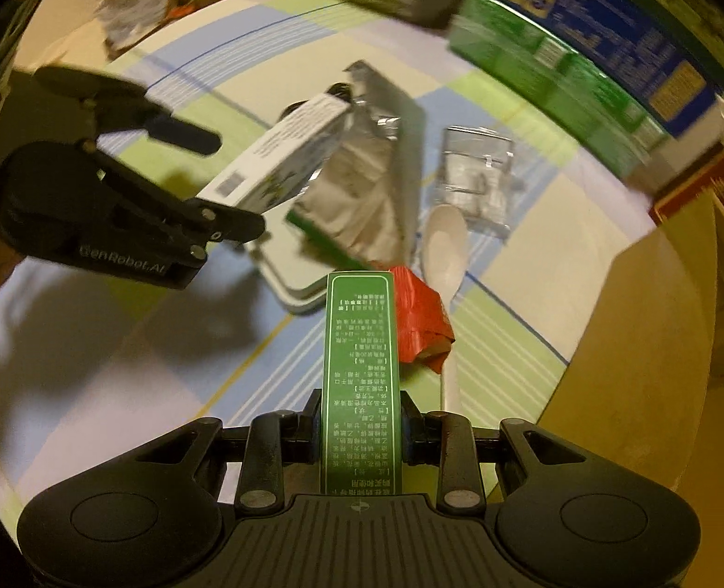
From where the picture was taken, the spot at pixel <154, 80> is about 26.0 centimetres away.
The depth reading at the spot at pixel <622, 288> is 20.4 centimetres.
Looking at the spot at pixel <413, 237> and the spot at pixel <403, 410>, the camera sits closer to the spot at pixel <403, 410>.
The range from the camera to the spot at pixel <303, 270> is 18.2 centimetres.
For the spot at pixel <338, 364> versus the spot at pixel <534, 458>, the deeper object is the spot at pixel <338, 364>.
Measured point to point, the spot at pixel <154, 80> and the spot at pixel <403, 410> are 37.7 centimetres apart.
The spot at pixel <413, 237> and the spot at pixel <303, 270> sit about 7.0 centimetres from each other.
